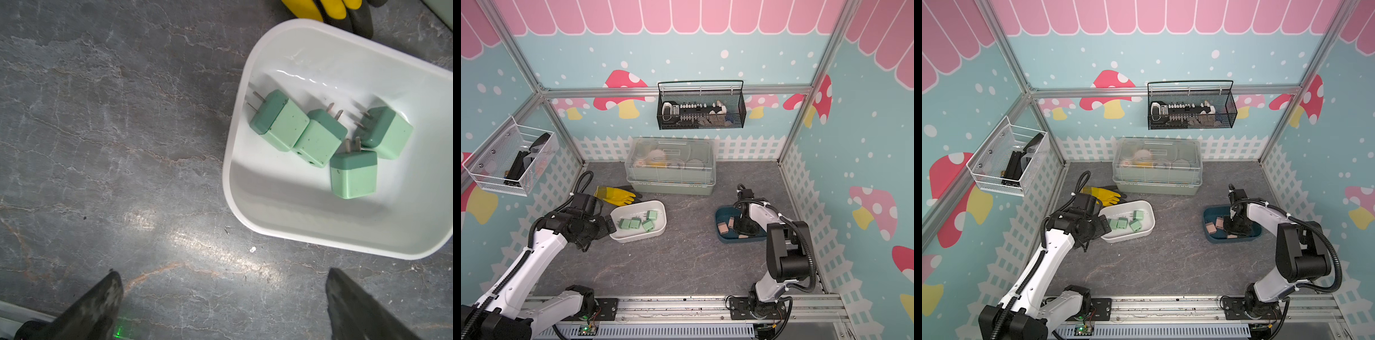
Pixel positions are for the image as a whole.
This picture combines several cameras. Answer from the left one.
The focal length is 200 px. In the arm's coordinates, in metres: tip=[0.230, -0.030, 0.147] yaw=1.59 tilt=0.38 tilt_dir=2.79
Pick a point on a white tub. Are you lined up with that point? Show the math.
White tub: at (304, 218)
Where the gripper would land: (202, 209)
Gap right in the picture ~ 0.113 m
Gap up in the picture ~ -0.008 m
Picture right, in the arm's axes = (cos(yaw), sin(yaw)) = (cos(1.59), sin(1.59)) = (-0.019, 1.000)
Picture up, in the arm's axes = (-sin(yaw), cos(yaw)) = (-1.000, -0.019)
Move = gap right * picture right + gap up * picture up = 0.113 * (-0.019, 1.000) + (-0.008) * (-1.000, -0.019) = (0.006, 0.113) m
New position = tip + move = (0.230, -0.030) + (0.006, 0.113) = (0.236, 0.083) m
Distance to move = sqrt(0.006**2 + 0.113**2) = 0.113 m
Lined up (within 0.02 m)? 0.113 >= 0.02, so no
